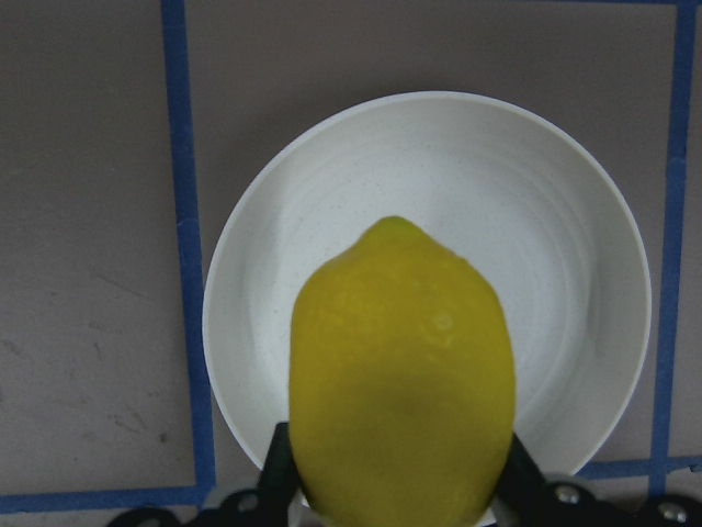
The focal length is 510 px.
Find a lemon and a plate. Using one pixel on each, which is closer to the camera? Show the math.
Lemon: pixel (403, 379), depth ≈ 11.4 cm
Plate: pixel (548, 210), depth ≈ 23.9 cm
Comparison: 11.4 < 23.9
Closer: lemon
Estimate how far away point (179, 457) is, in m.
0.250
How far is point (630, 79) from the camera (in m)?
0.239
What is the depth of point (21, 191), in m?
0.225
